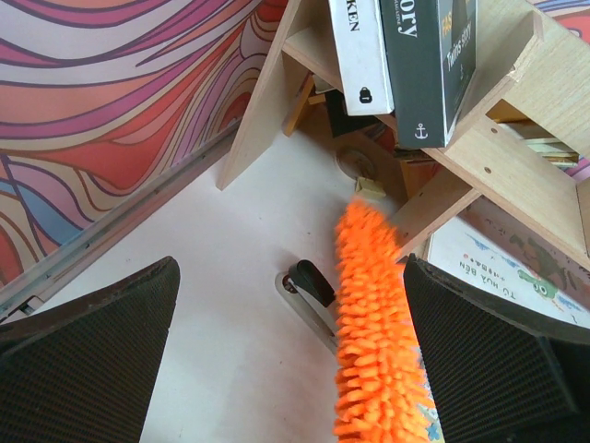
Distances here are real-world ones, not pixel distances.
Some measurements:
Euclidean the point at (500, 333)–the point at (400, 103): 25.6 centimeters.
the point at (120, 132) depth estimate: 41.3 centimeters.
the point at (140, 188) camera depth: 53.1 centimeters.
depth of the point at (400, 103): 29.9 centimeters.
